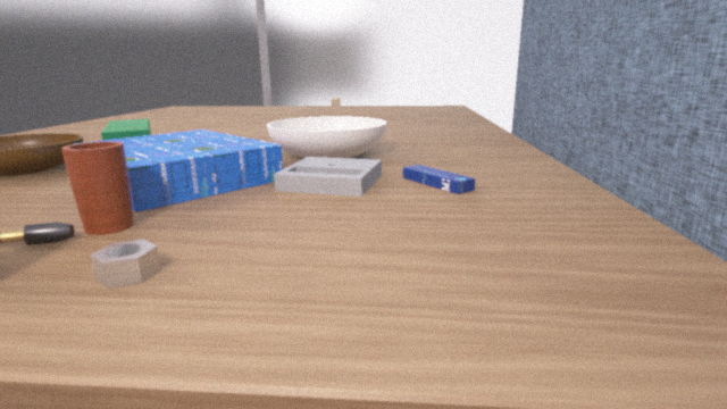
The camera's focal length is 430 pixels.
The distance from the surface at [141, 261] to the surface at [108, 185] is 8.5 cm.
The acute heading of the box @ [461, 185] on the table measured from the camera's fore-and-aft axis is 35 degrees.
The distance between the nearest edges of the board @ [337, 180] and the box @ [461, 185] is 2.2 cm.
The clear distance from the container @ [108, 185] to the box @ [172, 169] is 1.4 cm.
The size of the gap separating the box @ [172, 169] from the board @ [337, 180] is 0.8 cm.
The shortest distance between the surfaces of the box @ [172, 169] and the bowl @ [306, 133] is 3.8 cm.
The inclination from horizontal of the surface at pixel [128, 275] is 90 degrees.
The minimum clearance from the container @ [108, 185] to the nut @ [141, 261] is 5.6 cm.
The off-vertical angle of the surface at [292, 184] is 0 degrees.
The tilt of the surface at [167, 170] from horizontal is 90 degrees.
